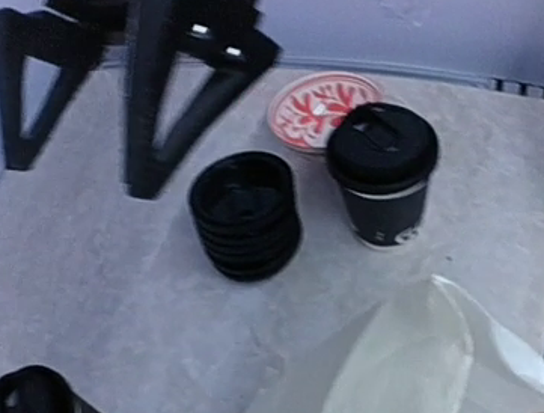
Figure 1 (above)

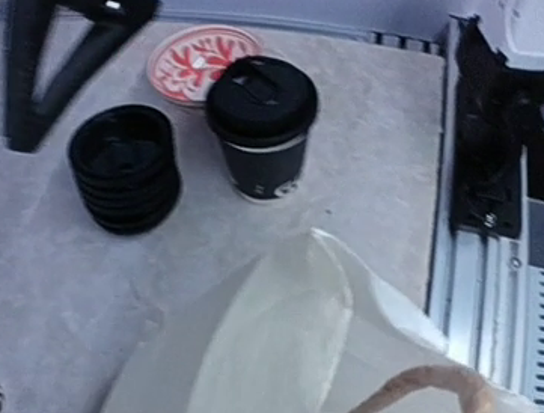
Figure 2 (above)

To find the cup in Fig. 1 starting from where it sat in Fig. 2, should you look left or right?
right
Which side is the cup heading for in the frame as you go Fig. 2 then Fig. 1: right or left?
right
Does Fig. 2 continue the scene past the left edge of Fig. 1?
no
